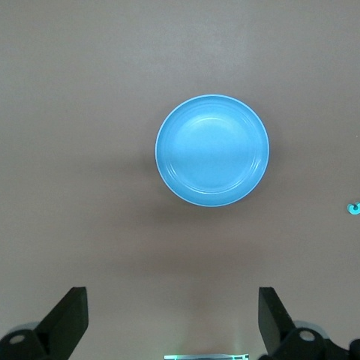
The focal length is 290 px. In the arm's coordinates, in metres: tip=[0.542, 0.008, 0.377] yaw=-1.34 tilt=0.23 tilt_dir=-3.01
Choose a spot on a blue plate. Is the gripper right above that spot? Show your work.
Blue plate: pixel (212, 150)
Spot straight below the gripper: (190, 152)
Gap right in the picture ≈ 0.039 m
Gap up in the picture ≈ 0.003 m
Picture right, in the arm's axes = (cos(yaw), sin(yaw)) = (cos(-1.34), sin(-1.34)) = (0.229, -0.973)
Picture up, in the arm's axes = (-sin(yaw), cos(yaw)) = (0.973, 0.229)
Move = gap right × picture right + gap up × picture up = 0.039 × (0.229, -0.973) + 0.003 × (0.973, 0.229) = (0.012, -0.037) m
Goal = tip + move = (0.542, 0.008) + (0.012, -0.037) = (0.554, -0.029) m
Distance to move = √(0.012² + (-0.037)²) = 0.039 m
Lined up (within 0.02 m)? 0.039 ≥ 0.02, so no
